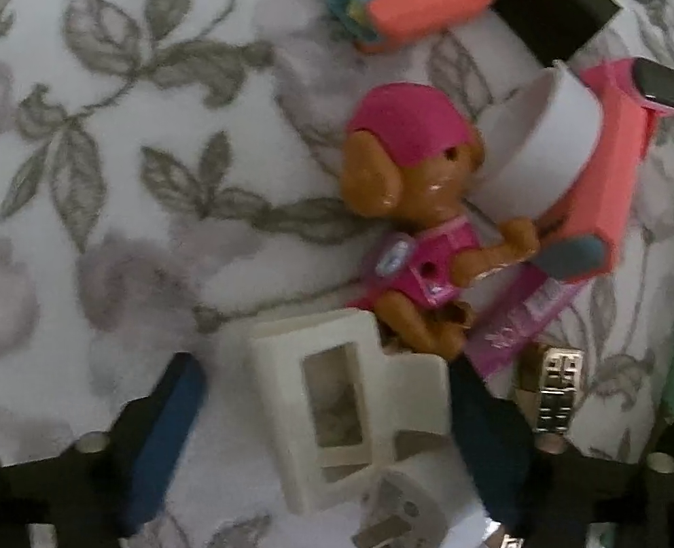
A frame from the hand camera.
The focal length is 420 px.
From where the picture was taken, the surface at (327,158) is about 0.130 m away.
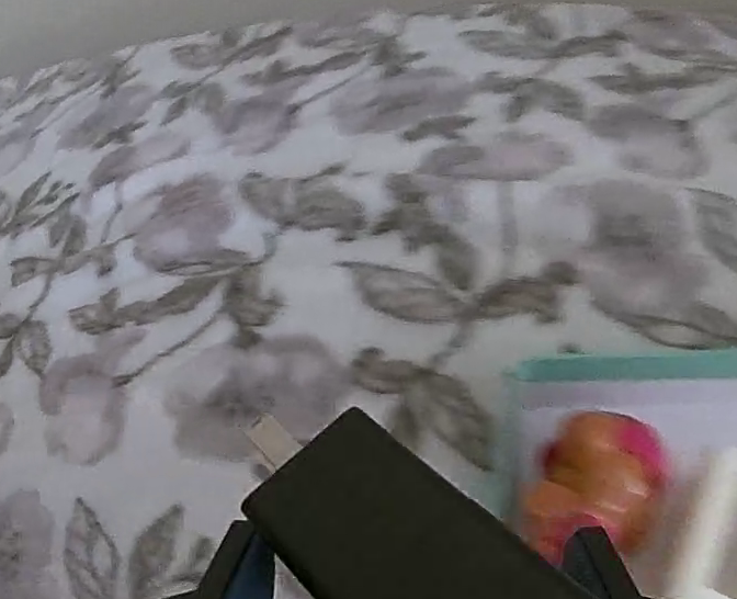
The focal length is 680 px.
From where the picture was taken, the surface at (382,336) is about 0.262 m away.
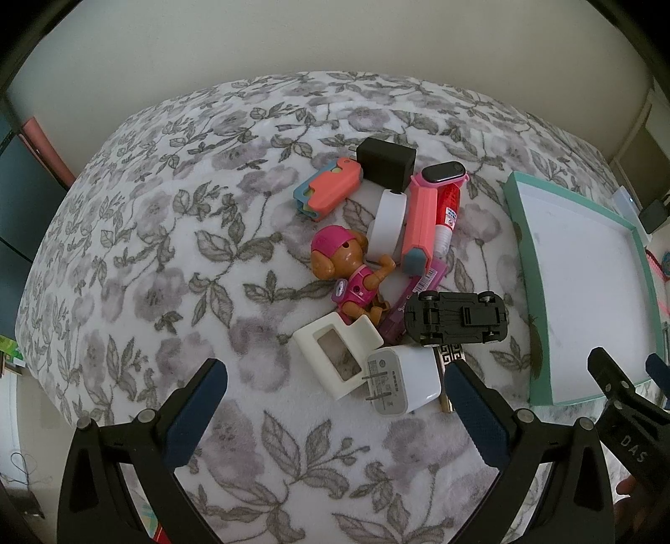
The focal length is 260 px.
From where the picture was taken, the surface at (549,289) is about 0.181 m away.
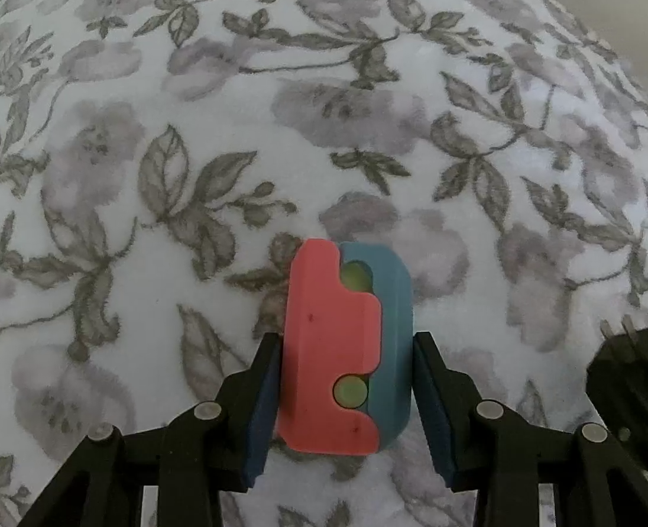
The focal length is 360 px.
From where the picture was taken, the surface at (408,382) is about 0.106 m away.
